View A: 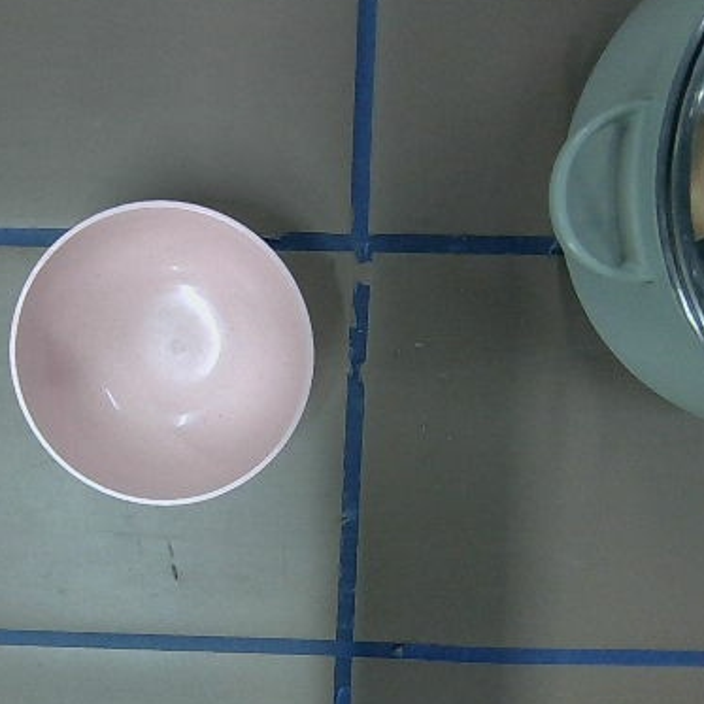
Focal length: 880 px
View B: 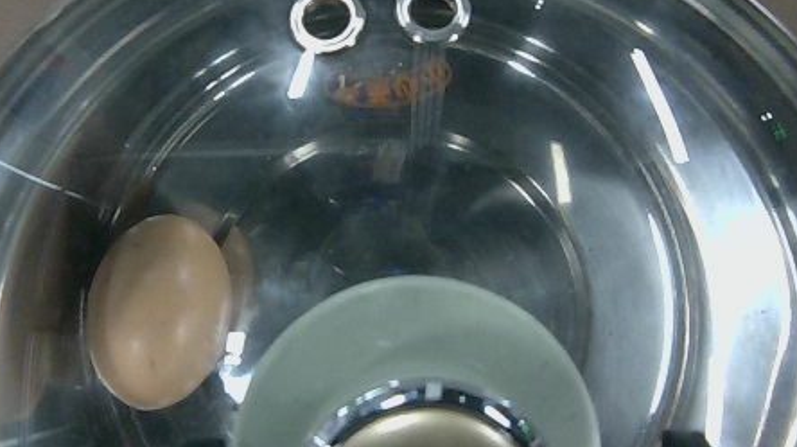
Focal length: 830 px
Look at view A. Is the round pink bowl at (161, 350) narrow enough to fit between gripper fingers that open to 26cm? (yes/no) Yes
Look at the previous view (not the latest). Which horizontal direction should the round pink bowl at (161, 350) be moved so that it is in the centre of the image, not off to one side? right
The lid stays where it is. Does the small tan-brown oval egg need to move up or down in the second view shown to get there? up
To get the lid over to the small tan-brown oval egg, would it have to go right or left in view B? left
